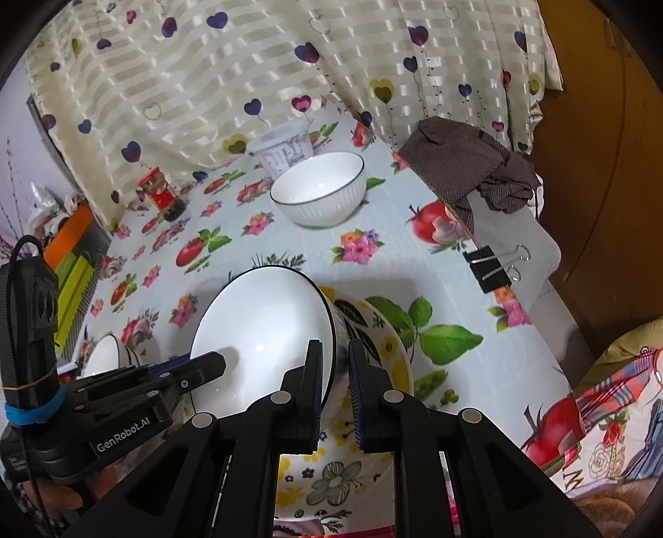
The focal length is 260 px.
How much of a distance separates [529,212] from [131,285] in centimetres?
94.2

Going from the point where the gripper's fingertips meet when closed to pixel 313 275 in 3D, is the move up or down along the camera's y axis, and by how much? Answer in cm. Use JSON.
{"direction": "up", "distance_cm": 4.4}

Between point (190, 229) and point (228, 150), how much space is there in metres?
0.290

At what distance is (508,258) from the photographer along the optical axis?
0.465 meters

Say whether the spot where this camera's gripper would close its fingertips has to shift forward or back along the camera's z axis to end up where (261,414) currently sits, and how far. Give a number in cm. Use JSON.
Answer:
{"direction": "back", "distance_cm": 6.2}

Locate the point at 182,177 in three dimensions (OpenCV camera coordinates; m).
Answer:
(-0.439, -0.308, 0.617)

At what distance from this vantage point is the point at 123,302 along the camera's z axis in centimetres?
40.0

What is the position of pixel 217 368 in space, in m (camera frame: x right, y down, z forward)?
(-0.079, 0.060, 0.159)

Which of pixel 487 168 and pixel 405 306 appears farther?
pixel 487 168

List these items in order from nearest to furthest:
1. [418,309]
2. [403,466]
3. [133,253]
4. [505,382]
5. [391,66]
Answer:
[403,466], [505,382], [418,309], [391,66], [133,253]

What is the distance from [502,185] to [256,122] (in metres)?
0.637

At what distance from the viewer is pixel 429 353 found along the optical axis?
18.9 centimetres

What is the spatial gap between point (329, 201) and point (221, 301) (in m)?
0.150

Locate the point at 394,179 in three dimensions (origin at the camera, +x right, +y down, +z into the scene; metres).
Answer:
(0.091, -0.144, 0.333)

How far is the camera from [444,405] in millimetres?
159

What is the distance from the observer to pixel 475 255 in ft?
0.741

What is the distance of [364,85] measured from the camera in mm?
497

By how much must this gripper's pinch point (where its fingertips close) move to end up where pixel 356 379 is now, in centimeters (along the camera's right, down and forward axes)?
(0.8, 0.0, -4.0)

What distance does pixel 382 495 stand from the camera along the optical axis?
0.426 feet

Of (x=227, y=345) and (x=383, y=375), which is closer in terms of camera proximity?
(x=383, y=375)

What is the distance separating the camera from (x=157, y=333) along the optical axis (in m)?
0.306

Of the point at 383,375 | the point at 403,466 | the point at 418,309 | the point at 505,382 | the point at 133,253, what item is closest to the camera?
the point at 403,466

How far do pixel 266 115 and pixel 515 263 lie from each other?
700mm

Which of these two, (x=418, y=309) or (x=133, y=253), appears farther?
(x=133, y=253)

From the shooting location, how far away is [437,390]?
16.9cm

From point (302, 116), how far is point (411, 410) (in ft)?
2.285

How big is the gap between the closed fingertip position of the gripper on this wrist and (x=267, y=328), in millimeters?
65
